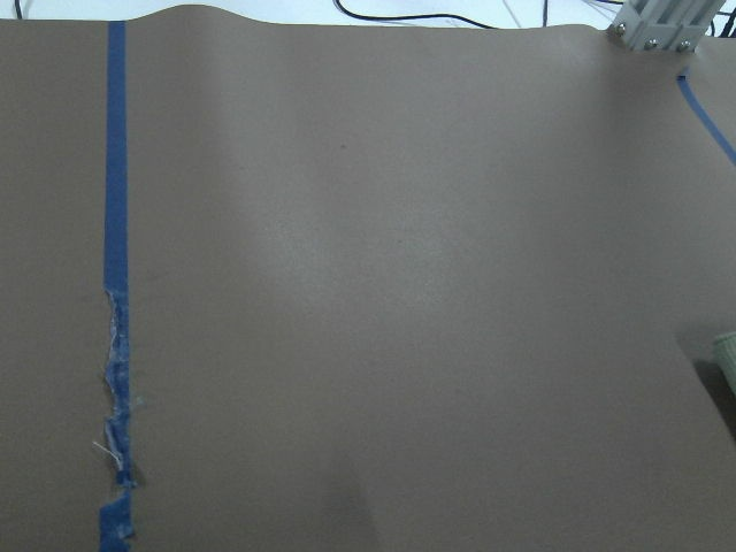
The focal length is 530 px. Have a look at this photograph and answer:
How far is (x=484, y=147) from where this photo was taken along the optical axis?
32.9 centimetres

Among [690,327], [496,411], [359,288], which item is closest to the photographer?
[496,411]

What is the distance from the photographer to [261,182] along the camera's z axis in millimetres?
283

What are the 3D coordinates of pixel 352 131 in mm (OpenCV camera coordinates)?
(-10, -87, 316)

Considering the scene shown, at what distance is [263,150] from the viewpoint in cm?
29.6

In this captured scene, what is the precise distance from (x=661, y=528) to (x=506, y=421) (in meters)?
0.075

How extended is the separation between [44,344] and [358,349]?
13.0 cm

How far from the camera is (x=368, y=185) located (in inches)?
11.63

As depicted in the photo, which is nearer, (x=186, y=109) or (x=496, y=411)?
(x=496, y=411)

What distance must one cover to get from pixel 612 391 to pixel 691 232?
0.438 feet

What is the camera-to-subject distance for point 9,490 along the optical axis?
0.617 feet

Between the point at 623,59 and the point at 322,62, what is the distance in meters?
0.237

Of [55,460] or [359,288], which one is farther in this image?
[359,288]

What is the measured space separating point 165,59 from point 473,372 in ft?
0.837

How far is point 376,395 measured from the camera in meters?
0.231

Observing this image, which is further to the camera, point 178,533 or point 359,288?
point 359,288

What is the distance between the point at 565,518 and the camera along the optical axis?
8.52 inches

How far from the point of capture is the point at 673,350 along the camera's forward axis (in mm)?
272

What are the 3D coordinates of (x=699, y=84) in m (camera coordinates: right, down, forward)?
(0.258, -0.152, 0.414)

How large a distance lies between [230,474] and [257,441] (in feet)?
0.051

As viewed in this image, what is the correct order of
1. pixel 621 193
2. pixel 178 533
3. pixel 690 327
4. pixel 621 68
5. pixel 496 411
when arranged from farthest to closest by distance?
pixel 621 68 → pixel 621 193 → pixel 690 327 → pixel 496 411 → pixel 178 533

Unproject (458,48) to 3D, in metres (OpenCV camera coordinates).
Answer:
(0.064, -0.164, 0.381)

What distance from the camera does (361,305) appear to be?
254mm
